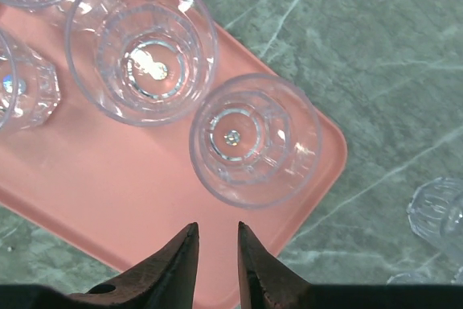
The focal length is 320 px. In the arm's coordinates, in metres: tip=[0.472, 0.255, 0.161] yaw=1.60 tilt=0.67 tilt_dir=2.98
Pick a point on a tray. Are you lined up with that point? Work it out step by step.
Tray: pixel (113, 187)
Spot straight below the gripper: (200, 178)
Offset right in the image: about -0.076 m
Offset up in the image: about -0.005 m
Image right, in the arm's axes = (cos(yaw), sin(yaw)) = (cos(1.60), sin(1.60)) = (-0.029, 1.000)
Image up, in the arm's axes = (-sin(yaw), cos(yaw)) = (-1.000, -0.029)
Move = offset right * image right + offset up * image up = -0.076 * (-0.029, 1.000) + (-0.005) * (-1.000, -0.029) = (0.007, -0.076) m
Target = tip + move = (0.472, 0.255) + (0.007, -0.076) = (0.479, 0.179) m
Distance to move = sqrt(0.007^2 + (-0.076)^2) = 0.076 m
Lined up (within 0.02 m)? 0.076 >= 0.02, so no
